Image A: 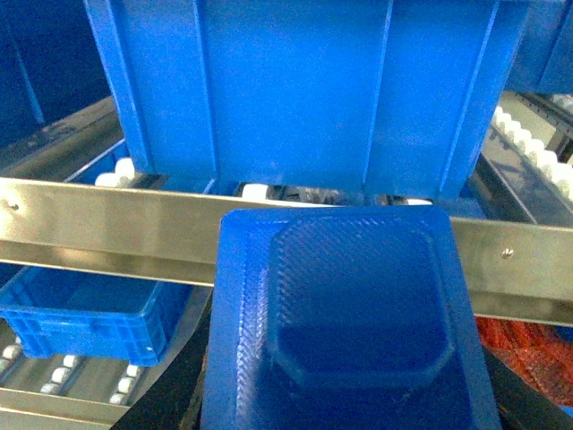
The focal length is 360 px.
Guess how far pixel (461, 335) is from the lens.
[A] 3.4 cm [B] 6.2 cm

B

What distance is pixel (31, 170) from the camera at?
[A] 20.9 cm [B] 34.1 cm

B

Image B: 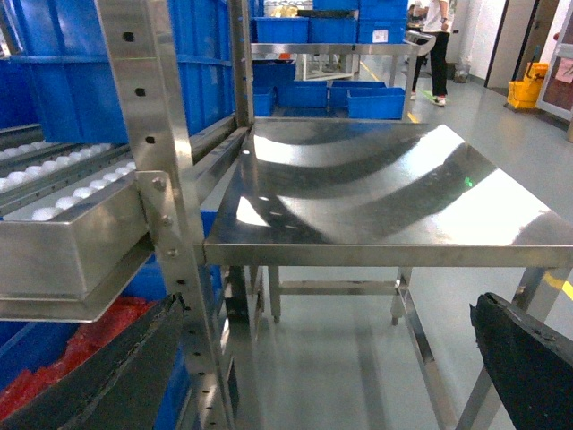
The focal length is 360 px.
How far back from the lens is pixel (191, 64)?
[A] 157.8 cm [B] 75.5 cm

B

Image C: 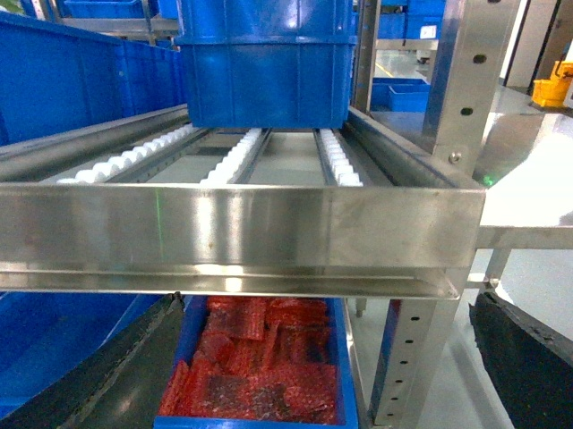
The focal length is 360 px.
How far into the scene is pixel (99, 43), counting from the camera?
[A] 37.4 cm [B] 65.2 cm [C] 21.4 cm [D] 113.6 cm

B

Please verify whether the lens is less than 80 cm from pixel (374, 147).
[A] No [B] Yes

B

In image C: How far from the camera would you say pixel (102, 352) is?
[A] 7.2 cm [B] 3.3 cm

A

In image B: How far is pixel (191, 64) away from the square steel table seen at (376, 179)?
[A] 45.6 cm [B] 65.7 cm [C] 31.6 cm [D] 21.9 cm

A

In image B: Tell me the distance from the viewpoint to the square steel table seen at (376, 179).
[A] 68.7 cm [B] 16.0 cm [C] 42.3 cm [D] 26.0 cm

A

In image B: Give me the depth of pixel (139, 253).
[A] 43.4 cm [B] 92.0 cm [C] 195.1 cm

A

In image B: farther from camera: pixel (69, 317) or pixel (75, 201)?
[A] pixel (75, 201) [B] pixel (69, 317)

A

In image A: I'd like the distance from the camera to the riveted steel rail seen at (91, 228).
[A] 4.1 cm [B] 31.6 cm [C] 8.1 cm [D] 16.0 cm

B

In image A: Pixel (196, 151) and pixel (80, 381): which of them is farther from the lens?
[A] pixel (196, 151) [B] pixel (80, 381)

B

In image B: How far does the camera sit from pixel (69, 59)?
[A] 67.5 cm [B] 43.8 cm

A

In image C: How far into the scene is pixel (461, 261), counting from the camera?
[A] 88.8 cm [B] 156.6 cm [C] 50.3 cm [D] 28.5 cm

D

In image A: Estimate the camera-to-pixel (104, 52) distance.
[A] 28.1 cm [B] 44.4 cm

A

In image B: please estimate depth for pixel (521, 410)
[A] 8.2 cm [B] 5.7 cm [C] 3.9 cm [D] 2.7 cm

A

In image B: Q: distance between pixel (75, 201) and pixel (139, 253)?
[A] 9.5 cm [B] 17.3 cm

A

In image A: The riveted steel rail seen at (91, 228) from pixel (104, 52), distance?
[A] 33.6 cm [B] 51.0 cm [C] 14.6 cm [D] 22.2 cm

C

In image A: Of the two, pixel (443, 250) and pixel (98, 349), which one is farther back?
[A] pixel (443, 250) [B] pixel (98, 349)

B

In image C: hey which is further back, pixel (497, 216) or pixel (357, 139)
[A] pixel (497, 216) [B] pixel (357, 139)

B

